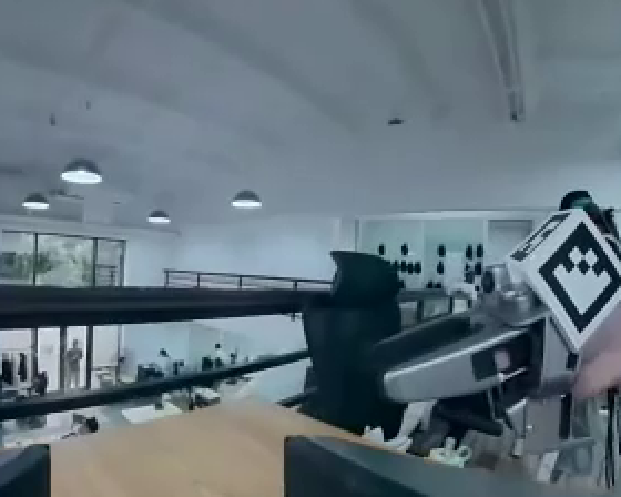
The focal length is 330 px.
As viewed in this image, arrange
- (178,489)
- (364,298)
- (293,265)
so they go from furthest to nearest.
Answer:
(293,265) → (364,298) → (178,489)

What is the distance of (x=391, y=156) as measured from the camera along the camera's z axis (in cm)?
604.0

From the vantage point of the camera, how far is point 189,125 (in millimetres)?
5079

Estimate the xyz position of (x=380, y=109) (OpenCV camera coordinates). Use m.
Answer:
(1.112, -2.028, 5.192)

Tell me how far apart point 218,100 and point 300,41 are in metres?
1.57

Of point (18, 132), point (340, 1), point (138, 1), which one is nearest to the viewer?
point (138, 1)

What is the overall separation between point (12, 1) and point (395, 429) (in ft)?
13.88

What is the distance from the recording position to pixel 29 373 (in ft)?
15.95

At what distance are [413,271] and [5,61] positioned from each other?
25.253 feet

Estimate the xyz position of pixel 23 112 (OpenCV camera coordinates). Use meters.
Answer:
(-3.882, -2.189, 3.483)

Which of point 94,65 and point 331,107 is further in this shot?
point 331,107

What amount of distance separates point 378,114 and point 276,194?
2477mm

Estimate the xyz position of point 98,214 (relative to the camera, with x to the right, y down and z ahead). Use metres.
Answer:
(-4.122, -0.798, 5.782)

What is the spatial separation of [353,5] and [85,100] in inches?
139.24

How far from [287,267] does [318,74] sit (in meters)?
3.66

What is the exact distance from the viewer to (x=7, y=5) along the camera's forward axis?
6.325 ft

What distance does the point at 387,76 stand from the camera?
4.34m

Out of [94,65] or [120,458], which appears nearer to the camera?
[120,458]

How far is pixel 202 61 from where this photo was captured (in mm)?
3649

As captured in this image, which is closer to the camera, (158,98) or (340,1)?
(340,1)

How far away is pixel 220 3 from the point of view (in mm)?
2826

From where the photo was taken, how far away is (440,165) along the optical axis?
19.167 feet

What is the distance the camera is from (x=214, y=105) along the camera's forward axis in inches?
182.55
